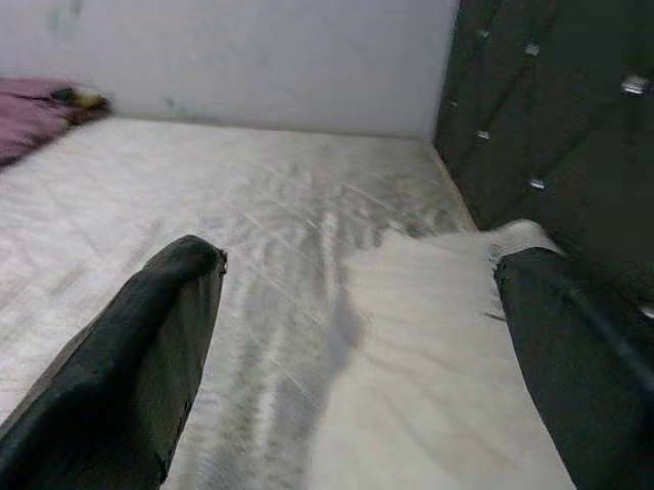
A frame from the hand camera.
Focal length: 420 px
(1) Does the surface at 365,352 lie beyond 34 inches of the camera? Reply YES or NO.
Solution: NO
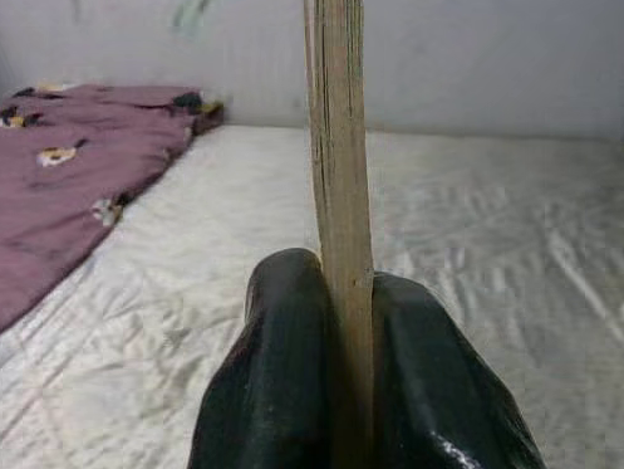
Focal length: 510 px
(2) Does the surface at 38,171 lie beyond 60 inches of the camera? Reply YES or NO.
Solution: NO
